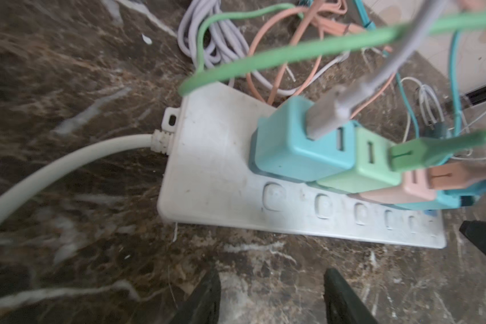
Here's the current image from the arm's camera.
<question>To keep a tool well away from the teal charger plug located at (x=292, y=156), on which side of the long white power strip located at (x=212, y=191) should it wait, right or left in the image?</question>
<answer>left</answer>
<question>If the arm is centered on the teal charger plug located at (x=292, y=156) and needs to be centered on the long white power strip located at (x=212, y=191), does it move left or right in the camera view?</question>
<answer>left</answer>
